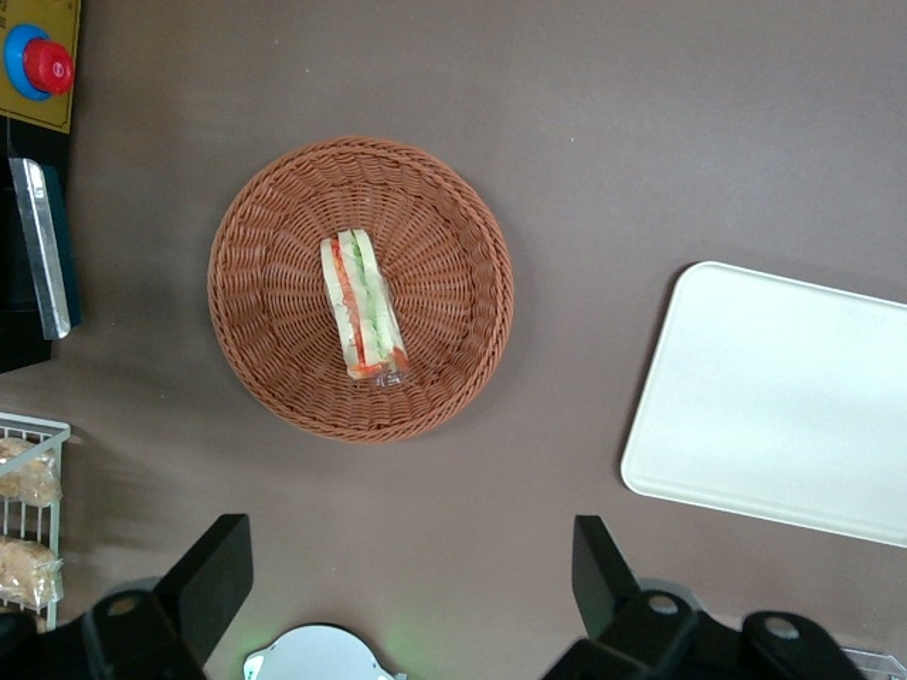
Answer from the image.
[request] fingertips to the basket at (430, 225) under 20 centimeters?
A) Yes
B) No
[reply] B
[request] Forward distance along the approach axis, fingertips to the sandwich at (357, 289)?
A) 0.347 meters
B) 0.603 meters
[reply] A
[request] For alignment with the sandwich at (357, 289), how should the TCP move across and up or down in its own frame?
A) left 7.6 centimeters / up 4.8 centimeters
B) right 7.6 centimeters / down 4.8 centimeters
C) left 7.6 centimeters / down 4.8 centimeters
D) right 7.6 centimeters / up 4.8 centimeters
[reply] A
